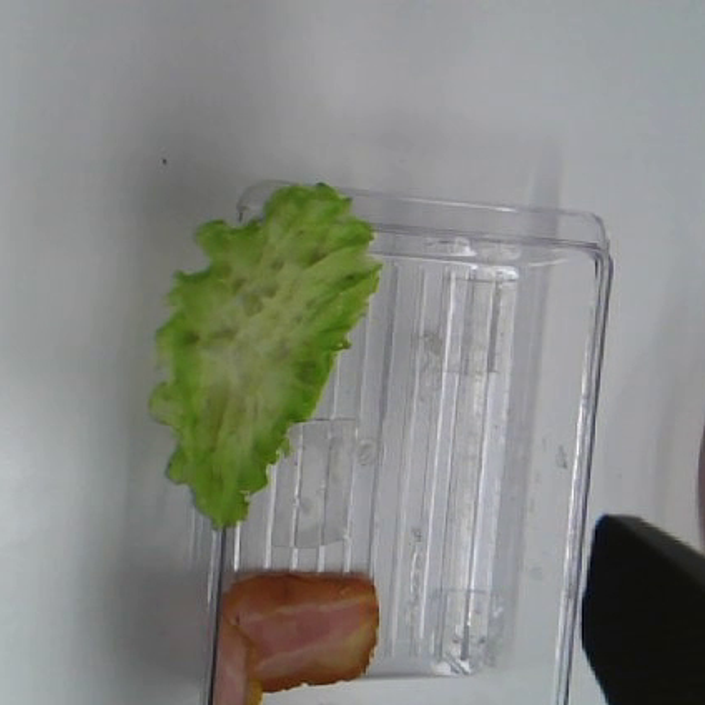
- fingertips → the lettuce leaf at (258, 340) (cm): 14.8
